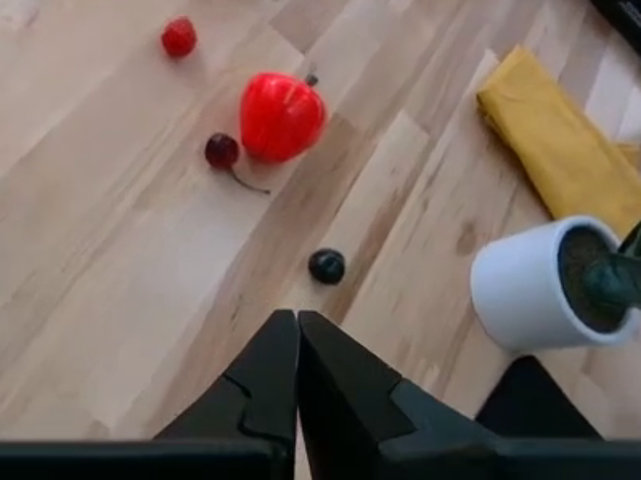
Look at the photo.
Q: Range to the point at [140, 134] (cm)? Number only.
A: 32.0
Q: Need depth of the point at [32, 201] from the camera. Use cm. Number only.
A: 27.6
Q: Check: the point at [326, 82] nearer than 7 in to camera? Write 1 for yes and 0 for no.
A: 0
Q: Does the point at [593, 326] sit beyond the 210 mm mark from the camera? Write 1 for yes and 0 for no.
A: 1
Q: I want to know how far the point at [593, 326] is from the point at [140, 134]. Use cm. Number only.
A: 33.4
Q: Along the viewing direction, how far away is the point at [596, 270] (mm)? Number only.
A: 386
